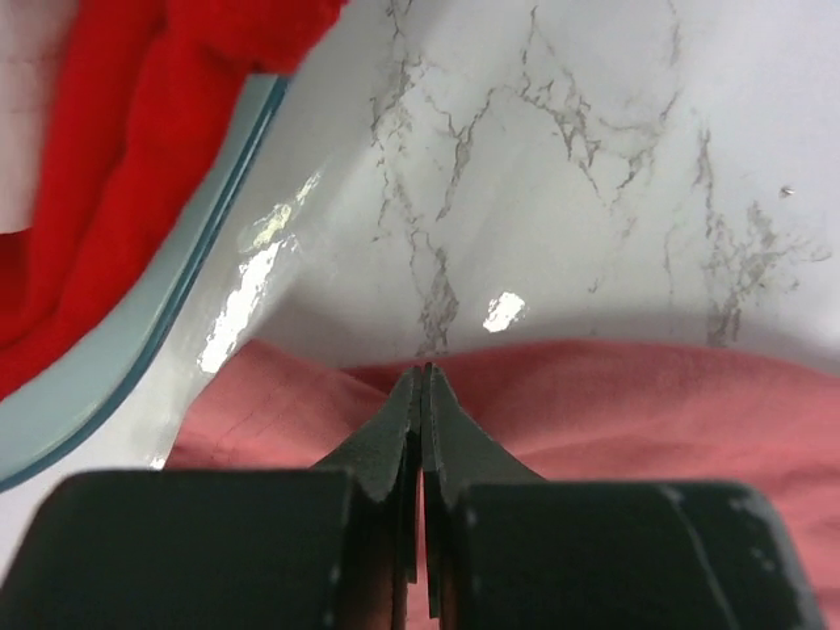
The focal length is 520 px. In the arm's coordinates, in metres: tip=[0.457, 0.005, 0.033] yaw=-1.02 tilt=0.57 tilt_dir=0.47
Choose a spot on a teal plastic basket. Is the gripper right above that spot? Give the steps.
Teal plastic basket: at (133, 355)
Where the gripper would land: (419, 357)
Offset right in the picture ≈ -0.046 m
Offset up in the picture ≈ 0.033 m
Picture right, in the arm's axes = (cos(yaw), sin(yaw)) = (cos(-1.02), sin(-1.02)) = (0.523, -0.852)
Picture up, in the arm's axes = (-sin(yaw), cos(yaw)) = (0.852, 0.523)
Move = offset right × picture right + offset up × picture up = -0.046 × (0.523, -0.852) + 0.033 × (0.852, 0.523) = (0.004, 0.056) m
Target = tip + move = (0.457, 0.005) + (0.004, 0.056) = (0.461, 0.061) m
Length of the move = √(0.004² + 0.056²) = 0.056 m
Lined up (within 0.02 m)? 0.056 ≥ 0.02, so no
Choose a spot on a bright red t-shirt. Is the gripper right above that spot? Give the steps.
Bright red t-shirt: at (118, 169)
Where the gripper would land: (419, 357)
Offset right in the picture ≈ -0.041 m
Offset up in the picture ≈ 0.061 m
Picture right, in the arm's axes = (cos(yaw), sin(yaw)) = (cos(-1.02), sin(-1.02)) = (0.523, -0.852)
Picture up, in the arm's axes = (-sin(yaw), cos(yaw)) = (0.852, 0.523)
Move = offset right × picture right + offset up × picture up = -0.041 × (0.523, -0.852) + 0.061 × (0.852, 0.523) = (0.031, 0.067) m
Target = tip + move = (0.457, 0.005) + (0.031, 0.067) = (0.488, 0.072) m
Length of the move = √(0.031² + 0.067²) = 0.074 m
Lined up (within 0.02 m)? 0.074 ≥ 0.02, so no
